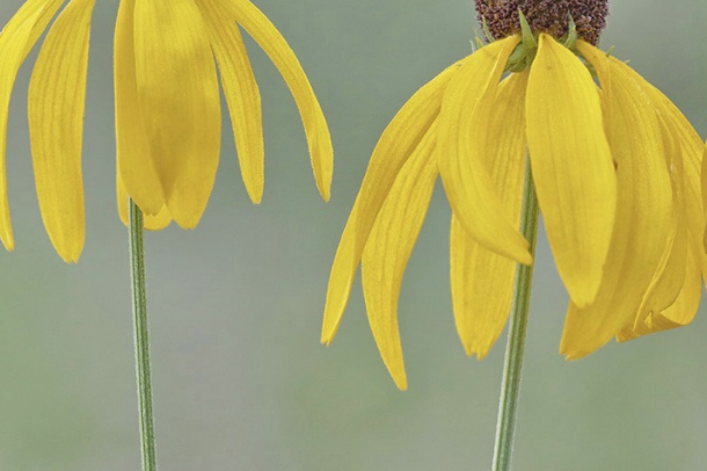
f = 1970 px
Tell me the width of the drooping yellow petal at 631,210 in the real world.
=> around 0.010 metres
